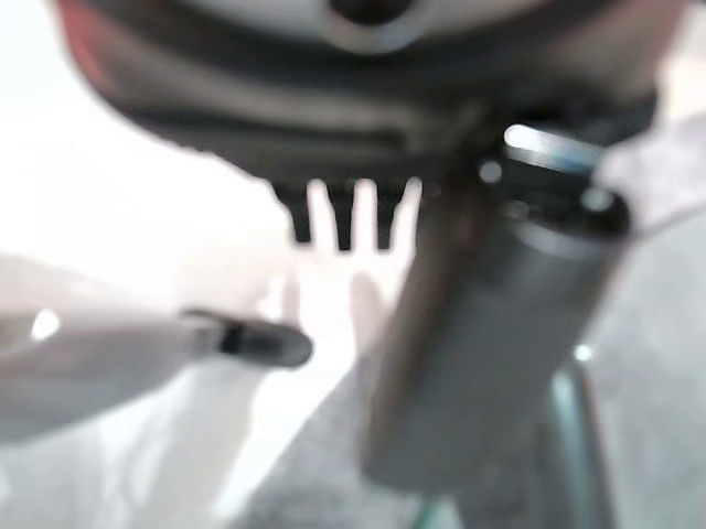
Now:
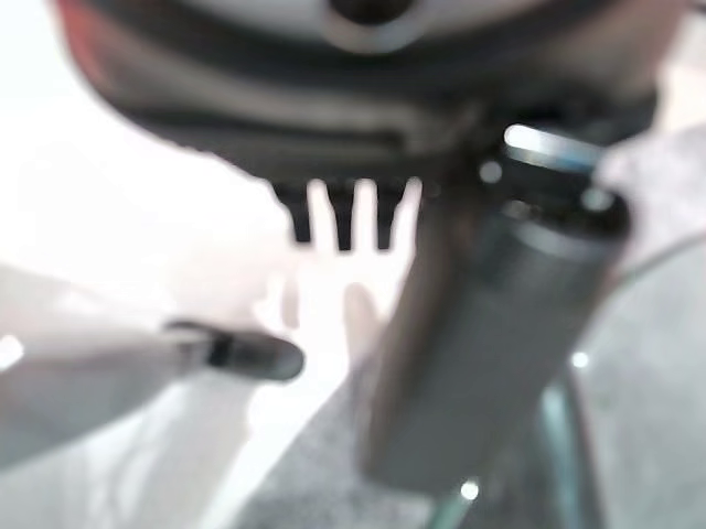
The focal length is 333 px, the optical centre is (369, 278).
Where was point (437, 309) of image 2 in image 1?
on the gripper
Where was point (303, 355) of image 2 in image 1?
[312, 342]
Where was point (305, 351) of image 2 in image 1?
[313, 338]
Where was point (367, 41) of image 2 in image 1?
on the gripper
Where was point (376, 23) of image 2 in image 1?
on the gripper
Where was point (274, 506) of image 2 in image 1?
[284, 489]
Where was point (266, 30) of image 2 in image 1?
on the gripper
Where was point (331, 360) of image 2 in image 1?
[339, 348]
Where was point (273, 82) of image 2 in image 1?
on the gripper
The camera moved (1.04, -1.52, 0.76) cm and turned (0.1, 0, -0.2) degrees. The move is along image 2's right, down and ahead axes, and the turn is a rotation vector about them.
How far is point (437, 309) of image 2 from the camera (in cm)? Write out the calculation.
Match in image 1: it moves with the camera, so can't triangulate
Depth ≈ 6.3 cm
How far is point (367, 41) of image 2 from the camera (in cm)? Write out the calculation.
Match in image 1: it moves with the camera, so can't triangulate
Depth ≈ 4.1 cm
